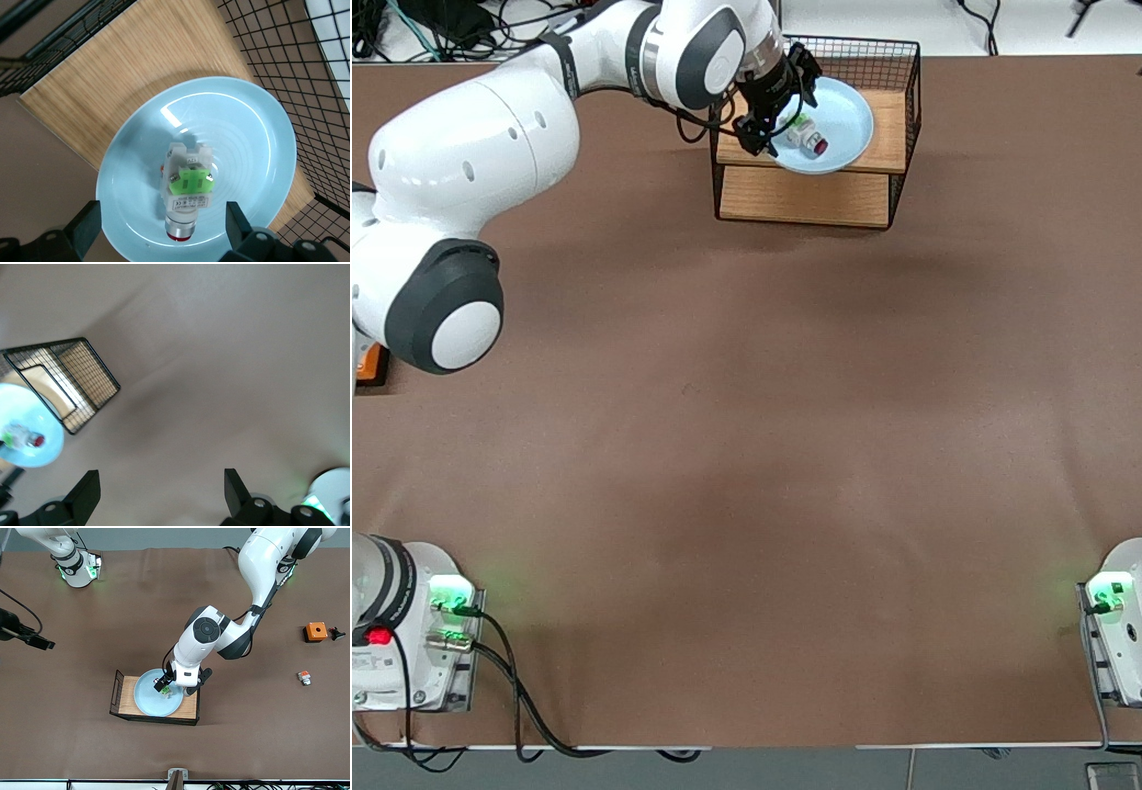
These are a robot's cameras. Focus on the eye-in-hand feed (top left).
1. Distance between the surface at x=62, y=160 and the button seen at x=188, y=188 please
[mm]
235 millimeters.
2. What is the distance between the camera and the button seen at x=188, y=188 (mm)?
158 millimeters.
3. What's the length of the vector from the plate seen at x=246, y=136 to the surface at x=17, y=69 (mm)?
180 millimeters.
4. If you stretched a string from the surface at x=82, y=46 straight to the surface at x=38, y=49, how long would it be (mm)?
31 millimeters.
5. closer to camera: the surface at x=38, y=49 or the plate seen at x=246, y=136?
The surface at x=38, y=49.
